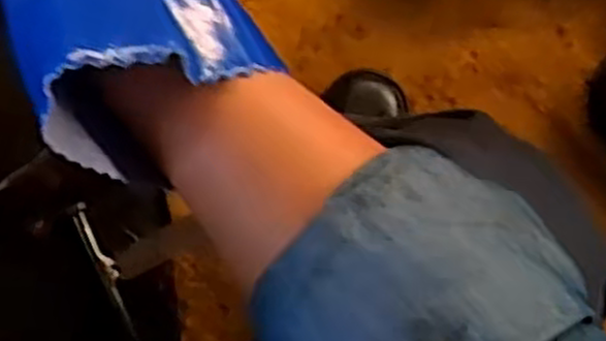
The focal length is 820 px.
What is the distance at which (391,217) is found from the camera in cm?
26.0

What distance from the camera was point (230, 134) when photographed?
0.895 feet

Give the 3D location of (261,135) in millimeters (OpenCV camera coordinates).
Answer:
(-14, -12, 271)

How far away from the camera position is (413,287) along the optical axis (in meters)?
0.253

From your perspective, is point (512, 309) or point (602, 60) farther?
point (602, 60)

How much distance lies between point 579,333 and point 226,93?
0.138 meters

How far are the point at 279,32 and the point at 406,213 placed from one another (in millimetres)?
531

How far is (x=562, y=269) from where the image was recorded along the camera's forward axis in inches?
10.51

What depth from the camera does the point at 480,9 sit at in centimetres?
77.9

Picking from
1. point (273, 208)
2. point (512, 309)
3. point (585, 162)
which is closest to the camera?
point (512, 309)

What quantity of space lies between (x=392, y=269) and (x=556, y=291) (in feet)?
0.173

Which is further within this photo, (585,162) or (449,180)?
(585,162)

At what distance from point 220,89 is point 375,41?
1.677ft

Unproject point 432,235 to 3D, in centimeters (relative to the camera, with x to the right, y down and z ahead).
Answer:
(4.1, 2.0, 25.8)

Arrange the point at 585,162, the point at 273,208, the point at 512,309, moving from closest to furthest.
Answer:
the point at 512,309
the point at 273,208
the point at 585,162

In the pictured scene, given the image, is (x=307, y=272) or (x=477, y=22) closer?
(x=307, y=272)

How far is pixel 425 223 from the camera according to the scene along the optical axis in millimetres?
260

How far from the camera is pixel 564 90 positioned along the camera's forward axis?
76.9 cm

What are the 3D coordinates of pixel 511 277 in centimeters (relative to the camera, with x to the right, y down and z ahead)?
(6.5, 3.3, 25.4)

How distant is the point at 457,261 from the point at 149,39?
0.117 metres

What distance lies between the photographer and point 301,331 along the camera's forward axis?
266mm

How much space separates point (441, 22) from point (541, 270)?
1.791 ft

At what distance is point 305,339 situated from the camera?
265mm
